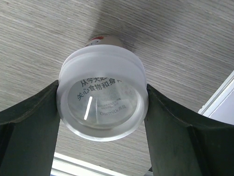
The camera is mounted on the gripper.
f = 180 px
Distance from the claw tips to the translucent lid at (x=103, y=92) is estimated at 0.9 inches.
